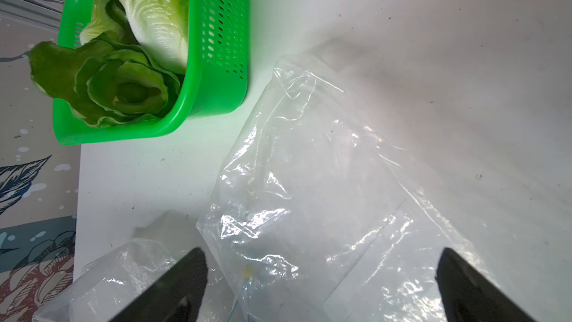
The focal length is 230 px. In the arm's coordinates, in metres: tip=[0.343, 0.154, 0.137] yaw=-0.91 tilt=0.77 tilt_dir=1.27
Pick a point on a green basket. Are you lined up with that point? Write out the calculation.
Green basket: at (213, 91)
Where the gripper would land if it went straight down: (391, 207)
Offset right in the picture ≈ -0.164 m
Offset up in the picture ≈ 0.103 m
Picture right, in the arm's axes = (cos(yaw), sin(yaw)) = (cos(-0.91), sin(-0.91)) = (0.614, -0.790)
Picture up, in the arm's axes = (-sin(yaw), cos(yaw)) = (0.790, 0.614)
Move = offset right × picture right + offset up × picture up = -0.164 × (0.614, -0.790) + 0.103 × (0.790, 0.614) = (-0.019, 0.193) m
Target = tip + move = (0.343, 0.154) + (-0.019, 0.193) = (0.324, 0.347) m
Length of the move = √((-0.019)² + 0.193²) = 0.194 m
Lined up (within 0.02 m)? 0.194 ≥ 0.02, so no
